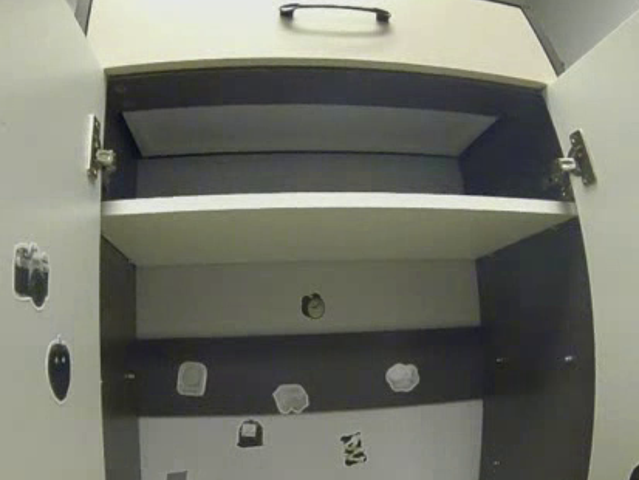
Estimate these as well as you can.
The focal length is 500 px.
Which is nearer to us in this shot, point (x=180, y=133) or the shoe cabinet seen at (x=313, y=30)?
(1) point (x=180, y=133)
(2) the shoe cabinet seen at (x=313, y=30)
(2)
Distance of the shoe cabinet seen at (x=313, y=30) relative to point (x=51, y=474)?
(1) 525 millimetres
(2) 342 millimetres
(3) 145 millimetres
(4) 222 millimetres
(1)
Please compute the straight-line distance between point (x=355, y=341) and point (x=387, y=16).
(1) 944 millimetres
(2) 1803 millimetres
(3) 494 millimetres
(3)
